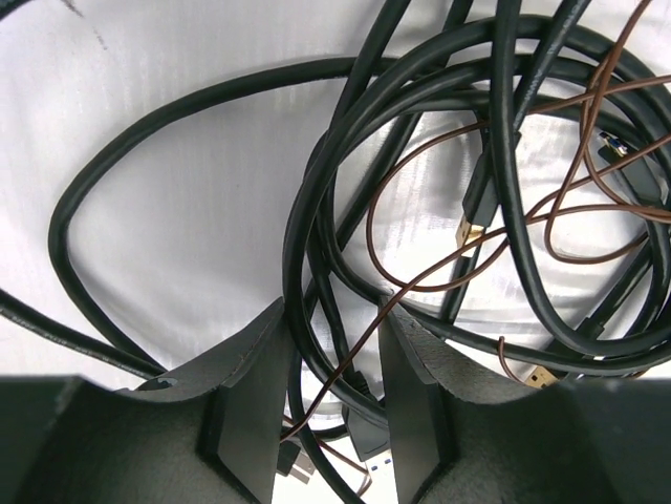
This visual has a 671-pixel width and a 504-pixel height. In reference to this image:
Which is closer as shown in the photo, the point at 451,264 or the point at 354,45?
the point at 354,45

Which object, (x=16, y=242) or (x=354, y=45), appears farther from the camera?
(x=16, y=242)

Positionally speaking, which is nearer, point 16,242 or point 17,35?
point 17,35

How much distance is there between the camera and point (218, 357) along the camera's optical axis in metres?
0.090

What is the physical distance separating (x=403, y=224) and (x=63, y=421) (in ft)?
0.387

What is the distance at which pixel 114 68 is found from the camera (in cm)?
11.5

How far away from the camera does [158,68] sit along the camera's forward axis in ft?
0.380

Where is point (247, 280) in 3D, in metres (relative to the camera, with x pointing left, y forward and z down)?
(0.029, 0.146, 0.006)

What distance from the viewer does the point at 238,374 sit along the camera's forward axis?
0.261ft

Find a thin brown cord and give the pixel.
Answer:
(562,193)

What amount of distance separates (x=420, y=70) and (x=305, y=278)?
75 millimetres

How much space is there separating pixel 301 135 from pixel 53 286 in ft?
0.333

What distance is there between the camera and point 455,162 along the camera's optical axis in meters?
0.129

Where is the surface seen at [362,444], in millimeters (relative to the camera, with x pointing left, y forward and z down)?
(-15, 173, 77)

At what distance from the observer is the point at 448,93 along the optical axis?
107 mm

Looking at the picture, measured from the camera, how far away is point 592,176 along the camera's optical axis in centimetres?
12.6

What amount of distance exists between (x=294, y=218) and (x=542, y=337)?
0.113m

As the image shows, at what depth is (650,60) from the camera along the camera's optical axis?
0.384 ft
